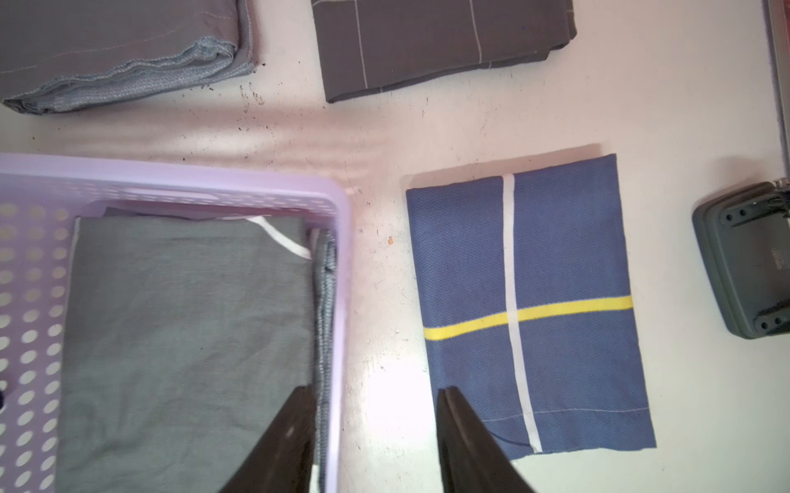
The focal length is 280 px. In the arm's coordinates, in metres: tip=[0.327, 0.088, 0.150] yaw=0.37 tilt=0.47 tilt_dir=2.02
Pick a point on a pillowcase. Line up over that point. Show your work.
Pillowcase: pixel (188, 320)
Where the gripper would land: (393, 311)
Error right in the image ≈ -0.145 m
Error up in the image ≈ 0.000 m
Image right, in the arm's axes = (cos(yaw), sin(yaw)) = (cos(0.37), sin(0.37)) = (0.932, 0.362)
Image up, in the arm's axes = (-sin(yaw), cos(yaw)) = (-0.362, 0.932)
Move = error right × image right + error up × image up = -0.145 × (0.932, 0.362) + 0.000 × (-0.362, 0.932) = (-0.135, -0.052) m
Goal = tip + move = (0.327, 0.088) + (-0.135, -0.052) = (0.192, 0.036) m
Distance to move = √((-0.135)² + (-0.052)²) = 0.145 m
Lined up before the move (within 0.02 m)? 0.145 ≥ 0.02, so no
